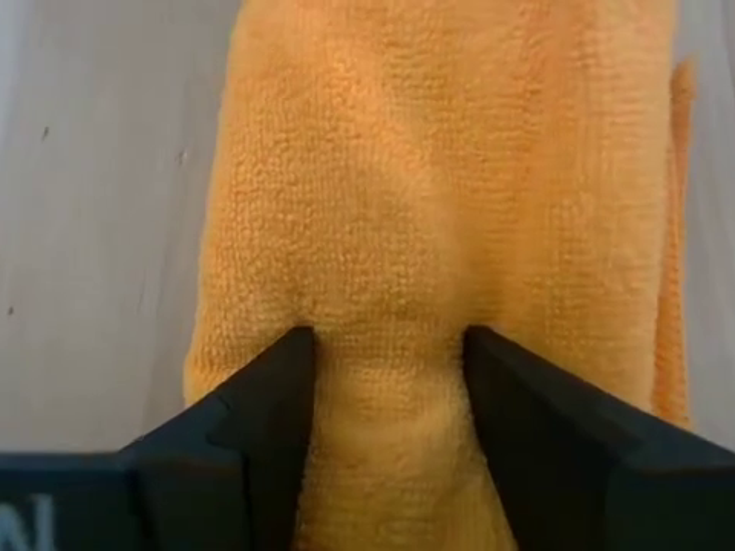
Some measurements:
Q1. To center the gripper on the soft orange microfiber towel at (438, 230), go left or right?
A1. right

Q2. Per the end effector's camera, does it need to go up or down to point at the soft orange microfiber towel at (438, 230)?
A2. up

